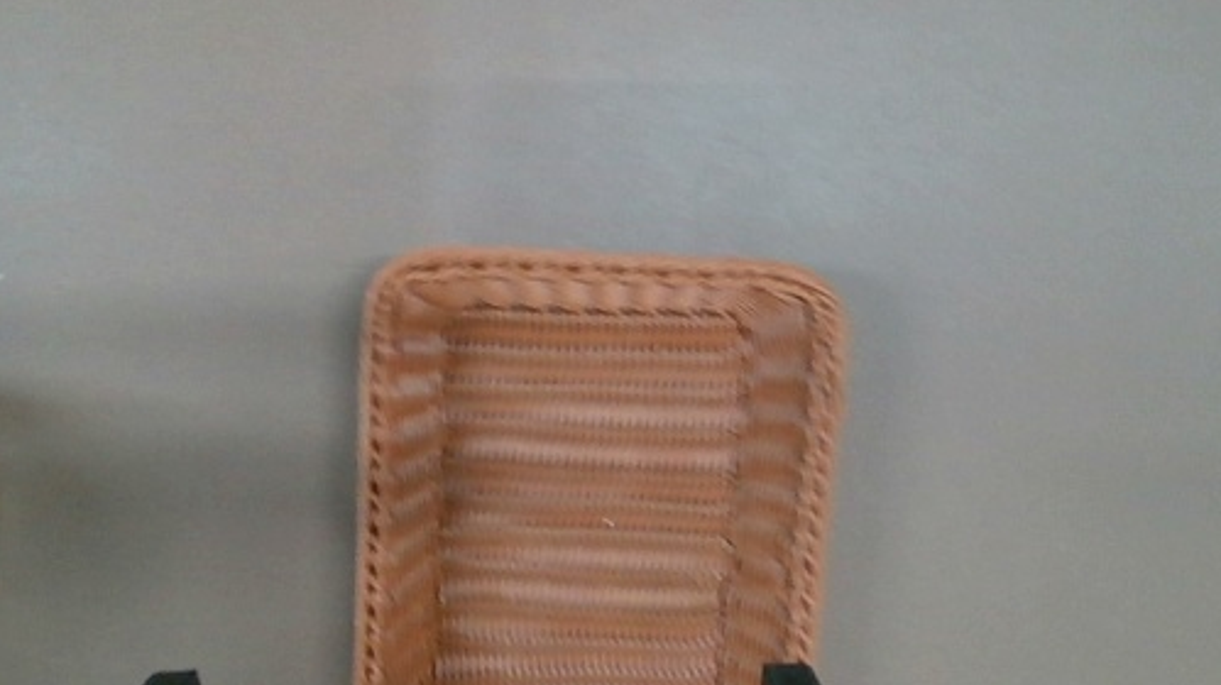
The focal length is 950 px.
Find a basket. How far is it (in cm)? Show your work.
Pixel: (598, 434)
Edges: (361, 553), (821, 573)
Span in pixels = √((821 − 361)² + (573 − 553)²) = 460 px
Physical span ≈ 23.9 cm
Distance = focal length × physical span / span in pixels = 950 × 23.9 / 460 = 49.4 cm
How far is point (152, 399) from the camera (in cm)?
53.7
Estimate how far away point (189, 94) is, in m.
0.514
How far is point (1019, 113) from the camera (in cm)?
51.4
